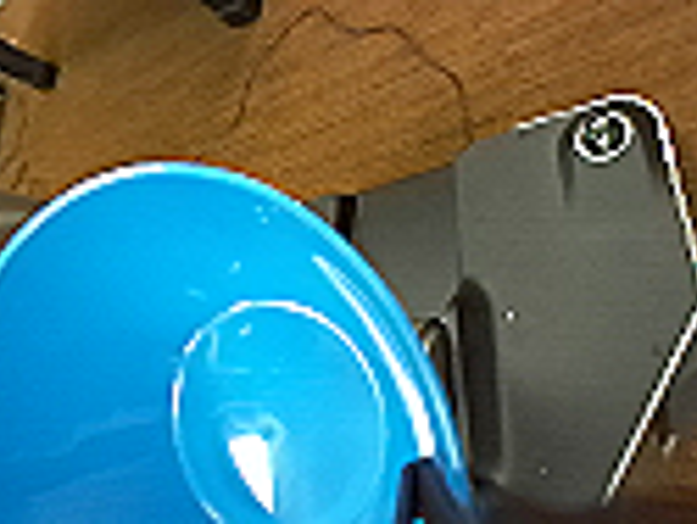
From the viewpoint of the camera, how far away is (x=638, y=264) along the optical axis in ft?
1.553

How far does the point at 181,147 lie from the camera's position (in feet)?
3.788

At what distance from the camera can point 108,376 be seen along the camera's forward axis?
0.201m

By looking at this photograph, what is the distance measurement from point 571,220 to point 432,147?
351 mm

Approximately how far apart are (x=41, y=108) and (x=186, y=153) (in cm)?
83.8

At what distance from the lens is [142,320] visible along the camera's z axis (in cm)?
20.3

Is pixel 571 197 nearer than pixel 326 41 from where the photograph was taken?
Yes

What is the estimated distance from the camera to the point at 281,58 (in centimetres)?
103.8

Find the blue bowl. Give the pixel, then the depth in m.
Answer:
(186, 359), 0.212 m

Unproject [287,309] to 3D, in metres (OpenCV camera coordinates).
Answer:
(-0.024, 0.018, 0.196)

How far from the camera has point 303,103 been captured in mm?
992

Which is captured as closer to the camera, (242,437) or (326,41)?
(242,437)

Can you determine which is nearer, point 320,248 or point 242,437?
point 320,248

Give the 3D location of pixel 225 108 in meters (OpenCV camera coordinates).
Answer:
(-0.264, -0.332, 1.094)

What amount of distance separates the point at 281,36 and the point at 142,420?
998 millimetres

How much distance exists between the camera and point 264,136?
3.363ft

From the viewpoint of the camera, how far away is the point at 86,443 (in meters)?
0.197

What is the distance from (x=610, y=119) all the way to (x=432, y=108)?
0.367 metres
